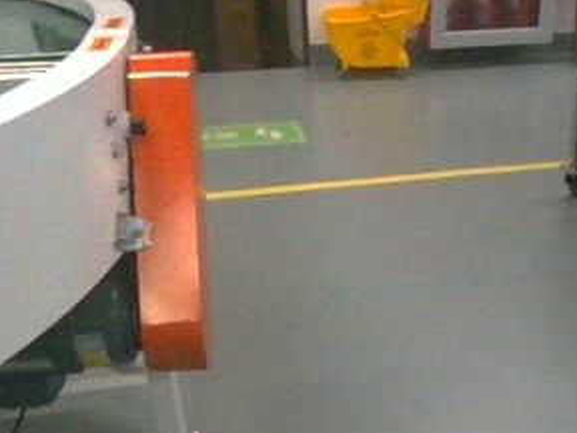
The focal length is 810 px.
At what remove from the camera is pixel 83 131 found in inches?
38.85

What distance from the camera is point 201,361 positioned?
3.653ft

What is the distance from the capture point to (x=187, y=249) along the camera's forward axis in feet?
3.629

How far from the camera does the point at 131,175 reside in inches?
44.39

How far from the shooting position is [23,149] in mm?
886

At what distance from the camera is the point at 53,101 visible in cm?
93.2

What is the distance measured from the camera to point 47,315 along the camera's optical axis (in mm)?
933

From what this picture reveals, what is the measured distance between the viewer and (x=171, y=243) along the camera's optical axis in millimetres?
1107

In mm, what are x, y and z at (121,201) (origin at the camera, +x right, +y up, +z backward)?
(-210, 16, -1083)

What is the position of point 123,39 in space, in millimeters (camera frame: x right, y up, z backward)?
(-218, 235, -1172)

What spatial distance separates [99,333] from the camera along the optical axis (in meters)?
1.106
